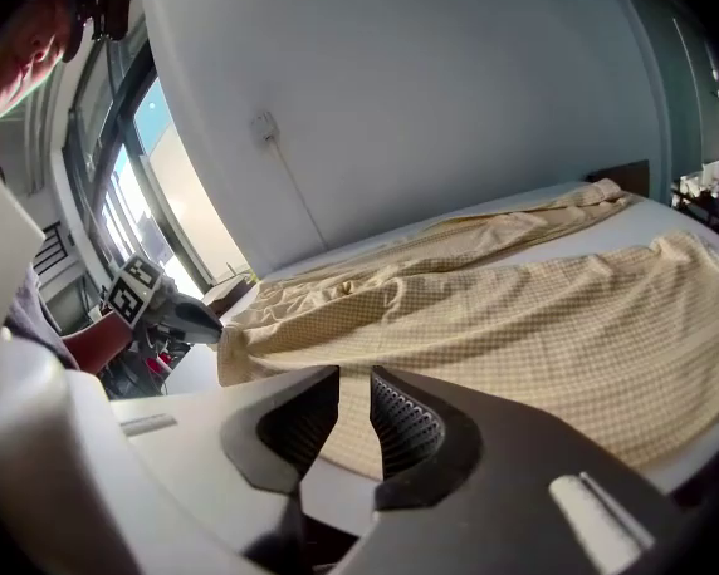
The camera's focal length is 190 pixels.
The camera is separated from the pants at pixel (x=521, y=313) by 14.7 centimeters.
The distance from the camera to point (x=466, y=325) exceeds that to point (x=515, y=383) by 6.3 centimeters.
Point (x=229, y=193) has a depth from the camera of 63.6 centimeters.
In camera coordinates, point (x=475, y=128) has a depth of 40.8 centimeters.
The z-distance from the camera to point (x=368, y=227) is 63.2 centimeters.
